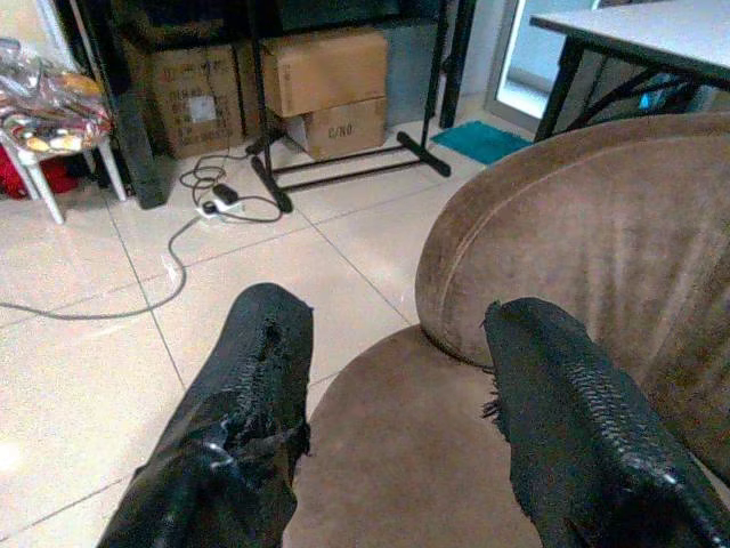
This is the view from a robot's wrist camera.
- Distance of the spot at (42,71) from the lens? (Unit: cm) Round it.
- roughly 128 cm
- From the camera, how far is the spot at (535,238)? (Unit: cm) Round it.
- roughly 54 cm
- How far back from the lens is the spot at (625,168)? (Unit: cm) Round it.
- roughly 52 cm
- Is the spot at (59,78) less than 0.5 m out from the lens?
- no
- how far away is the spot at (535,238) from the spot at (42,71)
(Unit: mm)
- roughly 1415 mm
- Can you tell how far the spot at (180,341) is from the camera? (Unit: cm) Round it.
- roughly 113 cm
